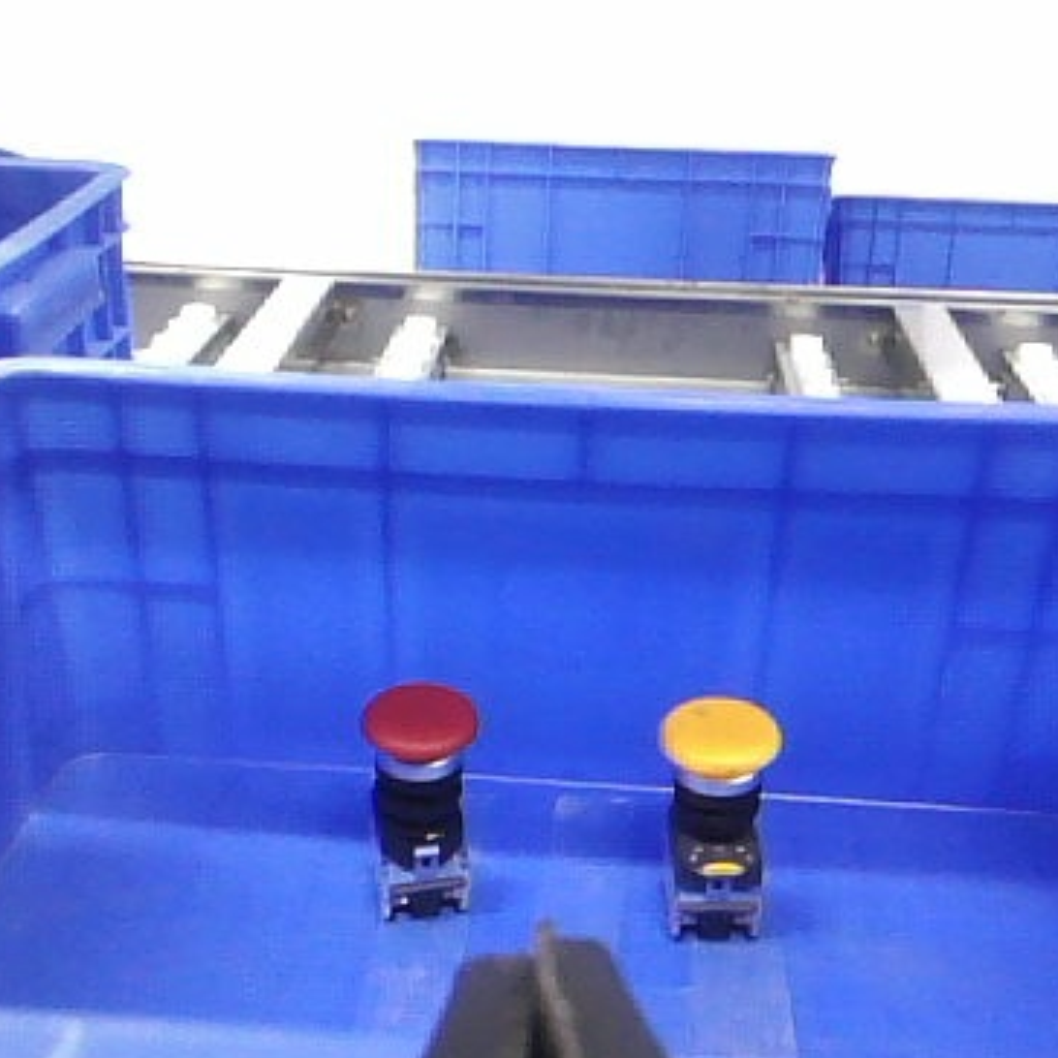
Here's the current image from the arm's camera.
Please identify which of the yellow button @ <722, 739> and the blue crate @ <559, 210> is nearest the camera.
yellow button
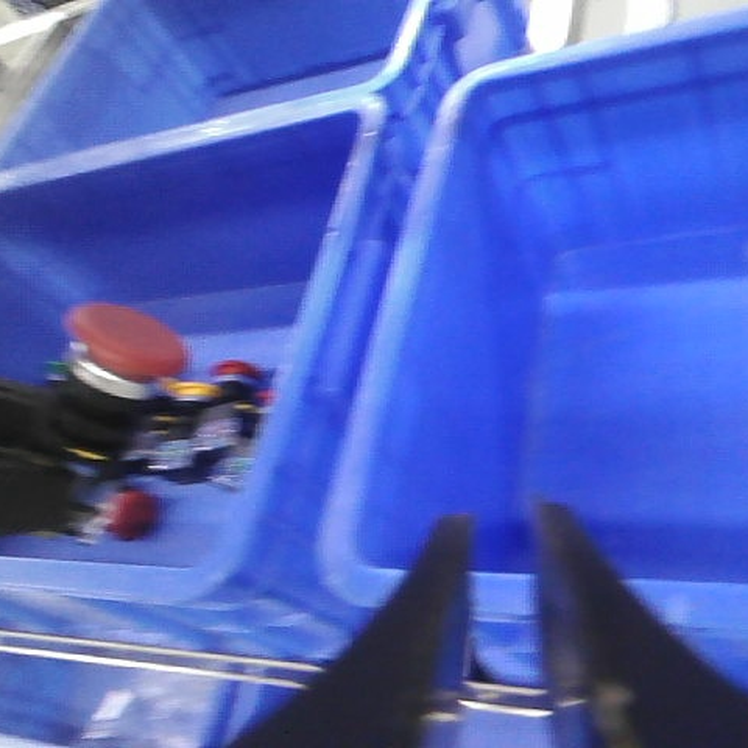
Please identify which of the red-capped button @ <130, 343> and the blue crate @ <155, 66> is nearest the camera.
red-capped button
